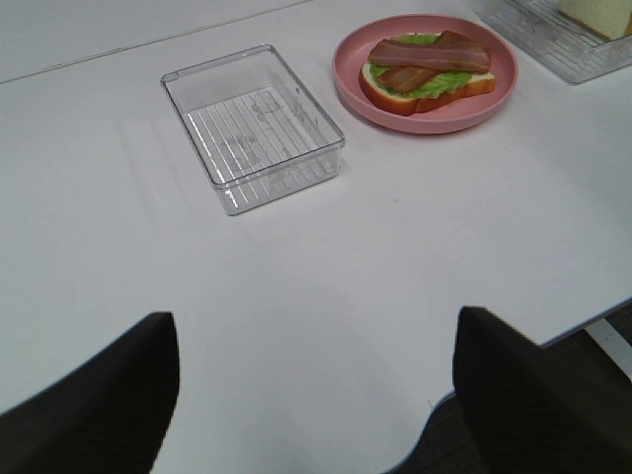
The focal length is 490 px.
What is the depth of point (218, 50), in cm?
65.2
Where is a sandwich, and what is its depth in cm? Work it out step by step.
Pixel: (413, 73)
Opposite edges: (359, 84), (490, 57)
Size in pixels = sqrt((490 - 359)**2 + (84 - 57)**2) = 134 px
Real size ~ 15.2 cm
Distance from the camera = focal length * real size / size in pixels = 490 * 15.2 / 134 = 55.6 cm
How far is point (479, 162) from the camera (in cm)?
50.1
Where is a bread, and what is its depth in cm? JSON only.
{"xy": [606, 17], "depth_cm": 61.3}
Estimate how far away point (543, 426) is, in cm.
8.1
